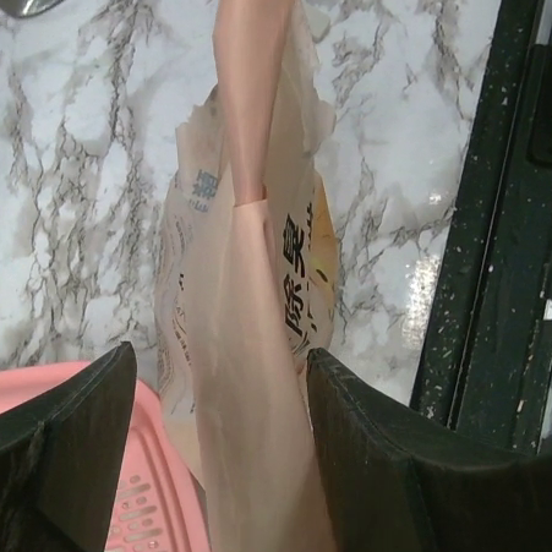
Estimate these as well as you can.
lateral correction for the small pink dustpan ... Left
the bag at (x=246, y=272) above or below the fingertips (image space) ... Above
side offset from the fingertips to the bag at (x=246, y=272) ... 0.8 centimetres right
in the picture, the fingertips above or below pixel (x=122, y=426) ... Above
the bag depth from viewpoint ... 11.4 centimetres
